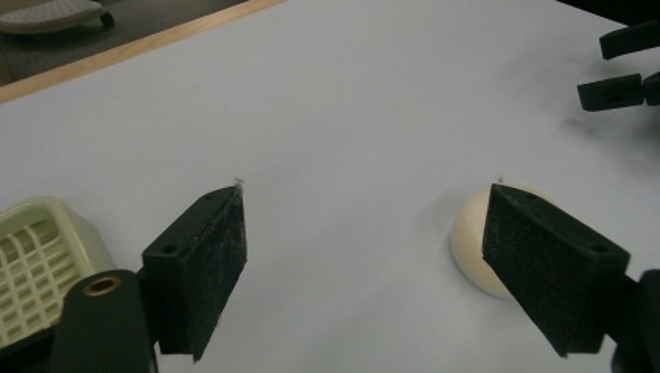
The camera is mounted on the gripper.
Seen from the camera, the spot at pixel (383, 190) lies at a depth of twenty-five centimetres.
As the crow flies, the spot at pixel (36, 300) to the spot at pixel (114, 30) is one hundred seventy-nine centimetres.
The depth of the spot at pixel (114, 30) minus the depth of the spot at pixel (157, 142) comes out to one hundred twenty-eight centimetres.
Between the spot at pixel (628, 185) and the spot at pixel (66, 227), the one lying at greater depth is the spot at pixel (628, 185).
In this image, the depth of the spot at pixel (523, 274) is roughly eight centimetres.
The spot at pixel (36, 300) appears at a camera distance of eighteen centimetres.
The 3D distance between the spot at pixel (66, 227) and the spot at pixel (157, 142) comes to ten centimetres.
